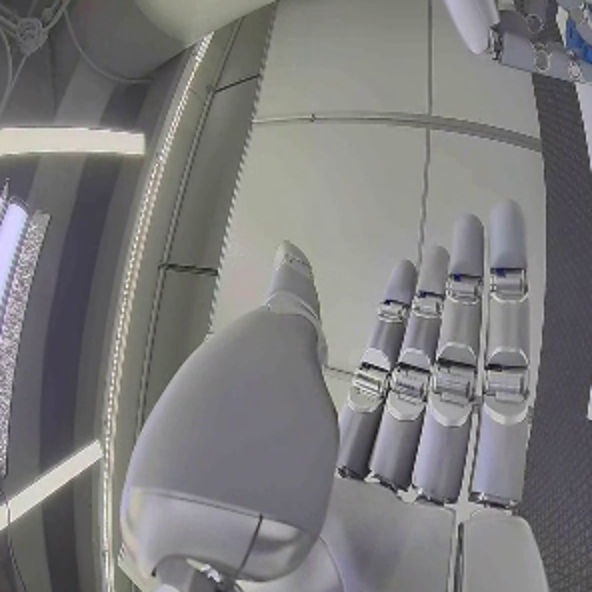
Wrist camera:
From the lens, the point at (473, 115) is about 80 centimeters away.
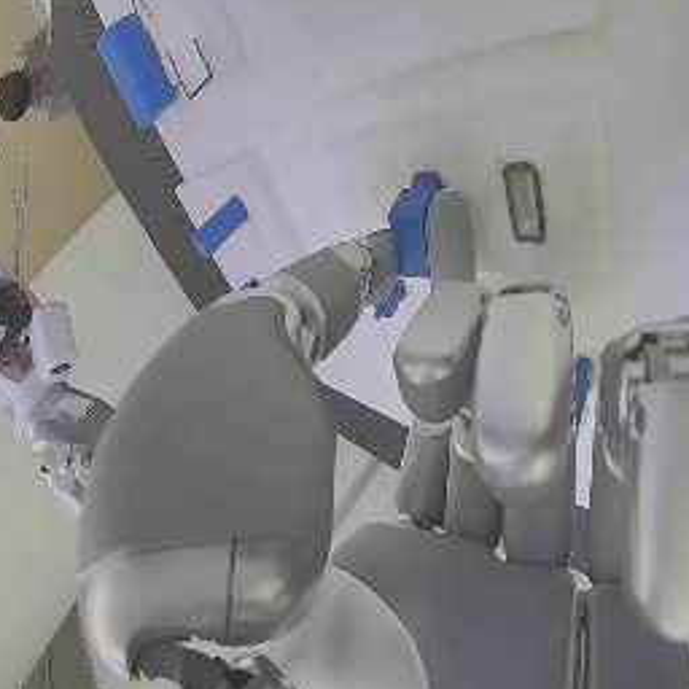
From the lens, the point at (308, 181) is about 19 centimeters away.
